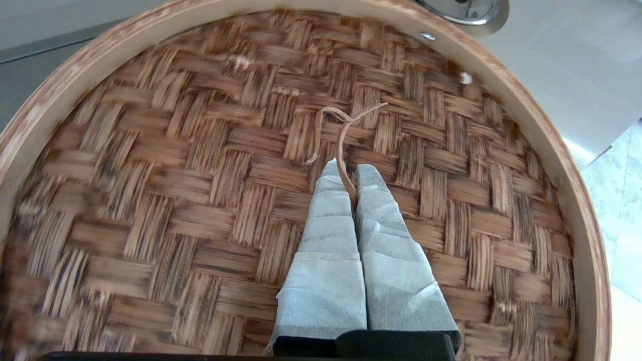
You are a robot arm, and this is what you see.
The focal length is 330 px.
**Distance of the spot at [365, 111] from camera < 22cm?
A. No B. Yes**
B

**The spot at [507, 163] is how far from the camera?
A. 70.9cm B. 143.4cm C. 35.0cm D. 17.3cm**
D

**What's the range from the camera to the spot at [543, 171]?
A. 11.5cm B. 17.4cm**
B

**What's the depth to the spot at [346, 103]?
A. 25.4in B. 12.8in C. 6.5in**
C

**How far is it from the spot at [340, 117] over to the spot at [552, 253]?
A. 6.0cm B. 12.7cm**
B

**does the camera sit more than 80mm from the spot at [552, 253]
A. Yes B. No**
A

